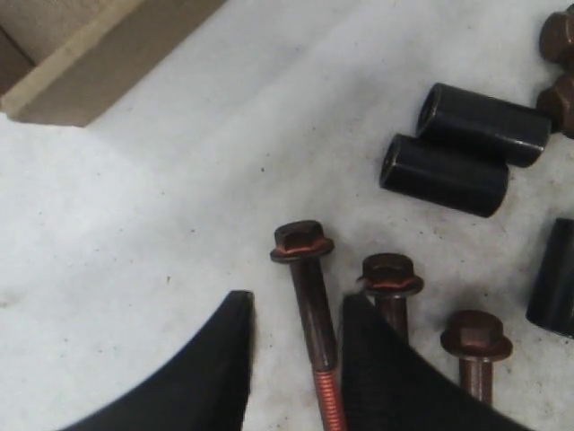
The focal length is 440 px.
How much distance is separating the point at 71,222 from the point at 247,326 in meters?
0.082

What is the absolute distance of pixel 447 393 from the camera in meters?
0.071

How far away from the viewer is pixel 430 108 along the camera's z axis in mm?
130

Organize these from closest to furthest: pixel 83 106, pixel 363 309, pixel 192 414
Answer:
1. pixel 192 414
2. pixel 363 309
3. pixel 83 106

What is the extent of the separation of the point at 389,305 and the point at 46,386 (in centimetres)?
11.9

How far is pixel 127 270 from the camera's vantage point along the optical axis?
14.9cm

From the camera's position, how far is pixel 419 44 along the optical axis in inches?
5.54

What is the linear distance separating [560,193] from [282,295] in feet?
0.311

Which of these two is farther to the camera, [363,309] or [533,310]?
[533,310]

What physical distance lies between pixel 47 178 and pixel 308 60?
3.70 inches

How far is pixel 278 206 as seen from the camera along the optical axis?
0.146 m

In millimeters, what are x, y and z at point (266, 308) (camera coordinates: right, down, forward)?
(-7, 37, 148)

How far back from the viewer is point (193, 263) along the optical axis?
148mm

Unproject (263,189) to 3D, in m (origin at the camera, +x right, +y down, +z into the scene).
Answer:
(-0.008, -0.002, 0.146)

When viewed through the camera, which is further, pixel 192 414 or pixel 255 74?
pixel 255 74

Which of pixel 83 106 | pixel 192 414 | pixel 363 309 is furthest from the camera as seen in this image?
pixel 83 106

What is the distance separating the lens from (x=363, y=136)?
143mm

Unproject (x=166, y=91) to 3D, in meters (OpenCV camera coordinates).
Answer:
(-0.040, -0.034, 0.145)

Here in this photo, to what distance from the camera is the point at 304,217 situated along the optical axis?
146mm

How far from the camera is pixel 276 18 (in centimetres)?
14.2

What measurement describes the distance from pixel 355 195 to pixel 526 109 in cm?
5.5

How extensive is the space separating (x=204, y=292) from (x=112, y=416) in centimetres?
8.6

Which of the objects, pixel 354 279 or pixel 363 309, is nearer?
pixel 363 309
